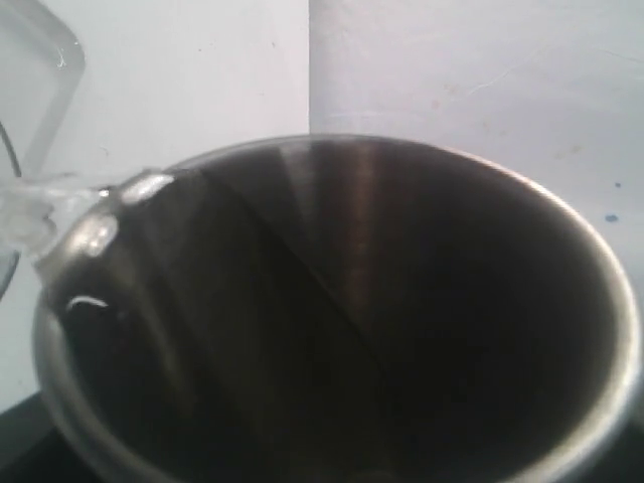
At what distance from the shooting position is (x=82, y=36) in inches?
15.04

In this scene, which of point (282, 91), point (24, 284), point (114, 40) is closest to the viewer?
point (24, 284)

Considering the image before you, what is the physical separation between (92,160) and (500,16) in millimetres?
553

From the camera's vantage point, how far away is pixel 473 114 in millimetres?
653

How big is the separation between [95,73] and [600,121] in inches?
20.53

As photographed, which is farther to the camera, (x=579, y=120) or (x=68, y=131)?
(x=579, y=120)

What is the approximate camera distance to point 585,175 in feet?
1.836

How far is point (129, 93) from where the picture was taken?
0.416m

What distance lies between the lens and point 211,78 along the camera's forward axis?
1.771 feet

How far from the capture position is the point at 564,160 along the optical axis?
0.576m

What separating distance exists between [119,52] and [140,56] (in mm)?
27

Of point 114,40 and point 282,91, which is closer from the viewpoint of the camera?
point 114,40

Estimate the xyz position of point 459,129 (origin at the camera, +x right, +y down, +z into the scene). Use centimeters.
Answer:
(18.3, -11.9, 65.8)

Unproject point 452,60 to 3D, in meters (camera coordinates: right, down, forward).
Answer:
(0.183, -0.220, 0.693)

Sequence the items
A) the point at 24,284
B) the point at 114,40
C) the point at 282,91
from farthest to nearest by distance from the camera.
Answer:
1. the point at 282,91
2. the point at 114,40
3. the point at 24,284

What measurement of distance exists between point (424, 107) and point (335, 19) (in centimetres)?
25.8

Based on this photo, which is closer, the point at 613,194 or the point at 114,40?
the point at 114,40

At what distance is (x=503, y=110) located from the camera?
633 millimetres

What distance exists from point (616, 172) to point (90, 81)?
524mm

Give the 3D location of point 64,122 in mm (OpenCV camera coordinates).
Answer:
(-179, -68, 350)

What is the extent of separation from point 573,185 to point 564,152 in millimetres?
43

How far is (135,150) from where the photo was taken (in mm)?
405

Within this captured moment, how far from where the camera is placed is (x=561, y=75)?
60.1cm
